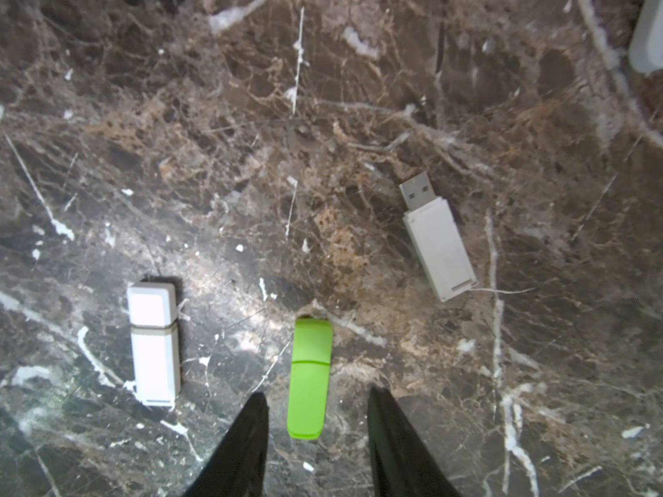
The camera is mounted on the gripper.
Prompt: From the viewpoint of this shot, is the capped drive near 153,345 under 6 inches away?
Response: Yes

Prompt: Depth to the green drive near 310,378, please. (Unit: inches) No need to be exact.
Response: Around 5 inches

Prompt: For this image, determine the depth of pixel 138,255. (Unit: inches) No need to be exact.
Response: Around 5 inches

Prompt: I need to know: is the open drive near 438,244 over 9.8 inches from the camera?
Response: No

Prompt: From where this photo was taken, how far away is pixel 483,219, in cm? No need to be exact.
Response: Around 13 centimetres

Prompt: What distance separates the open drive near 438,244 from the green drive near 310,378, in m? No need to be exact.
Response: Around 0.08 metres

